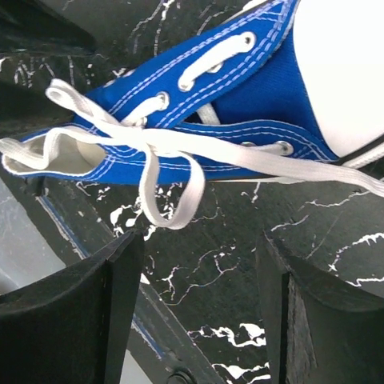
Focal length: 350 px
(1) does the gripper need to shift right to line up with the white toe cap at column 364, row 72
Return a boolean.
Solution: True
(2) At what distance from the camera does the white toe cap at column 364, row 72 appear in cm?
Solution: 12.9 cm.
